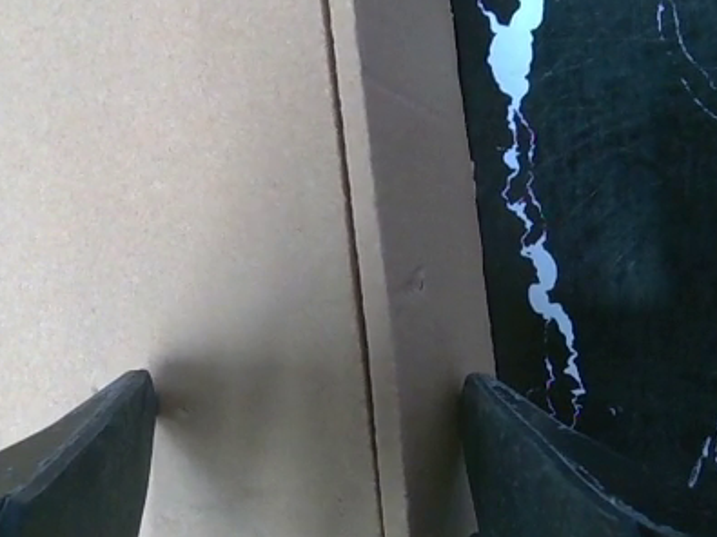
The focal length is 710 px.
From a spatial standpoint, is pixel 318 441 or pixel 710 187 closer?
pixel 318 441

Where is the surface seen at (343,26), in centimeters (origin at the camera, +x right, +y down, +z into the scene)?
(-0.3, -4.3, 12.8)

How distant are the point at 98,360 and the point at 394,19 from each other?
9.5cm

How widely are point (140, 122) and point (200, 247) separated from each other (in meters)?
0.030

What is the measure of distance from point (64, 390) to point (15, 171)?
5.3 cm

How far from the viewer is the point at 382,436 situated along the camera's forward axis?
0.123 meters

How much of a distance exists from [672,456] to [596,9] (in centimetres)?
10.1

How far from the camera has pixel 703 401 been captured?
154mm

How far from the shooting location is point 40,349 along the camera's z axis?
160mm

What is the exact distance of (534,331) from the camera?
17.1cm

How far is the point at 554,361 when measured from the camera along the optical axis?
16.9 centimetres

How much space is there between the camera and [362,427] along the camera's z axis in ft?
0.408

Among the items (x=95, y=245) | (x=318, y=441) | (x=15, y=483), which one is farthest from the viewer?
(x=95, y=245)

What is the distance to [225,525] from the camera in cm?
13.6

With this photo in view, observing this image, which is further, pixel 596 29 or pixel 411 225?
pixel 596 29

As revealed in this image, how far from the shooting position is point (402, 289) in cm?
12.9

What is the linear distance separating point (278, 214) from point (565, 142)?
0.245ft

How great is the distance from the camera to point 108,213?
150 millimetres

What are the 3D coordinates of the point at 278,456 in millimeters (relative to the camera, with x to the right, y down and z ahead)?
(-15, 35, 131)

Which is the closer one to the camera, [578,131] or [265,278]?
[265,278]

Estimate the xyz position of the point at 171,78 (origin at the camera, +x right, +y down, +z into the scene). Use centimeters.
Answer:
(-3.8, -3.8, 14.3)

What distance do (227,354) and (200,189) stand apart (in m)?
0.033

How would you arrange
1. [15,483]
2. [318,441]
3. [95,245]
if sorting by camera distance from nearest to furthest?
[15,483]
[318,441]
[95,245]
